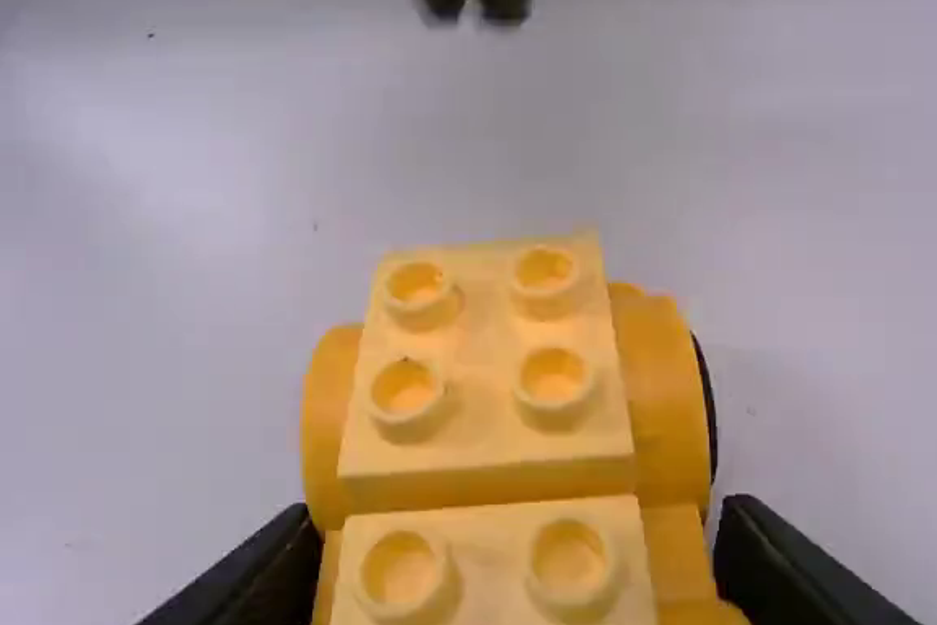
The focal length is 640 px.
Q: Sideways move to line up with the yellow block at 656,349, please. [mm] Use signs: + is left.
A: -17
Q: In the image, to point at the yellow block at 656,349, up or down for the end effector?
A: up
